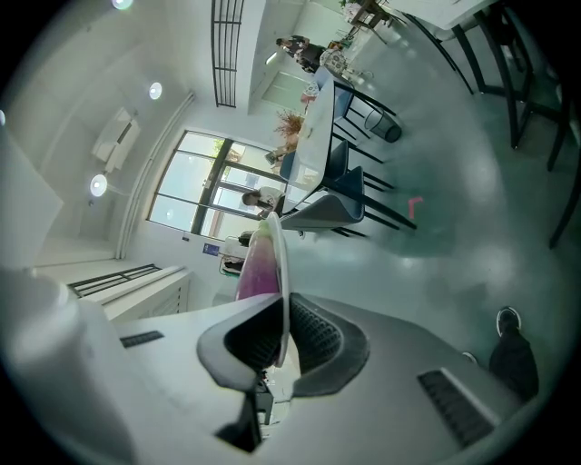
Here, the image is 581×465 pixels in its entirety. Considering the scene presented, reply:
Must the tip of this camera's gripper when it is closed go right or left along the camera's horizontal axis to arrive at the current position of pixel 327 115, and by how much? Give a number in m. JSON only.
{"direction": "right", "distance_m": 0.221}

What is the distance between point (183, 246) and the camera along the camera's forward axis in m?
3.471

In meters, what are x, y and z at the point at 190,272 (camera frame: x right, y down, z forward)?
(-2.844, 1.248, 3.334)

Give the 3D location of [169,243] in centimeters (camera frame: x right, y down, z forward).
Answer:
(-361.7, 43.8, 334.6)

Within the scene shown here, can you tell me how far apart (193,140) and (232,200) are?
2.908 meters

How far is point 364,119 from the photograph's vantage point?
1.411m

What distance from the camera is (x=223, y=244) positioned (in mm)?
3799

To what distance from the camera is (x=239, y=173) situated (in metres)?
4.361

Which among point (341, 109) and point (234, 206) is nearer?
point (341, 109)

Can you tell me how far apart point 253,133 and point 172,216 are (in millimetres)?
3923

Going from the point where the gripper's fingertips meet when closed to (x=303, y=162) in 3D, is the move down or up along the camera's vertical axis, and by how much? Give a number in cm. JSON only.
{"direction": "up", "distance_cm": 51.3}

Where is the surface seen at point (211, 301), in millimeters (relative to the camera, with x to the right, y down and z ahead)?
(-2351, 2147, 3512)

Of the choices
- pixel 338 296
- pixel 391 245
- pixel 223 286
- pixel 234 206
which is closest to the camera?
pixel 391 245

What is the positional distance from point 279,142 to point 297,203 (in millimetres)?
4707

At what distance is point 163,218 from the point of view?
11.545 feet

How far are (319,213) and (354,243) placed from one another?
0.837 m

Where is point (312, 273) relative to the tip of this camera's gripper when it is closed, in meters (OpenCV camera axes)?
(0.329, 0.573, 1.760)

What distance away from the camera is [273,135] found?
4.385m

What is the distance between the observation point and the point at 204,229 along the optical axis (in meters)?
3.918

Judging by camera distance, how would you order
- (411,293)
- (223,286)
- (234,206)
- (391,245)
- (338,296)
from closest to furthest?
1. (411,293)
2. (391,245)
3. (338,296)
4. (223,286)
5. (234,206)

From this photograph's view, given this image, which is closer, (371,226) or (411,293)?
(411,293)

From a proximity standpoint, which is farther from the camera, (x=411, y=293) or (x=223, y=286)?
(x=223, y=286)

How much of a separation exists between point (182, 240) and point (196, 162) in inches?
105.88

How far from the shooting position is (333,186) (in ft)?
1.992

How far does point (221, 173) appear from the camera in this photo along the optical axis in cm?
417.8

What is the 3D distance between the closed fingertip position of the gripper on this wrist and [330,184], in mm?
593

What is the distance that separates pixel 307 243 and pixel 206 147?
16.138ft
